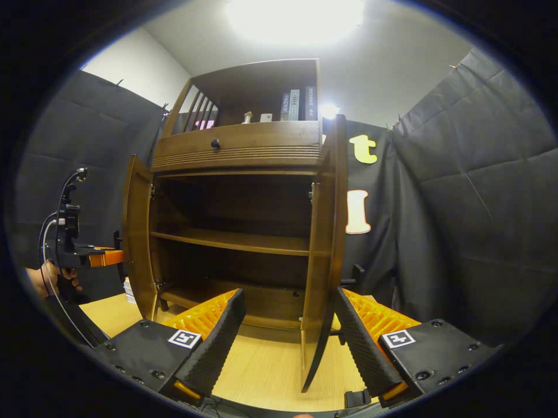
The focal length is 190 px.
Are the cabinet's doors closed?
No, the cabinet's doors are open.
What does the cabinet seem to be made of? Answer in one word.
Wood
Give me the depth of the spot at pixel column 226, row 305.
about 11.2 cm
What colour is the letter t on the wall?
Yellow-green
Between the shoe cabinet near column 235, row 151 and the spot at pixel column 224, row 336, how far is it?
about 48.3 cm
What's the depth of the shoe cabinet near column 235, row 151 in this frame?
about 47.9 cm
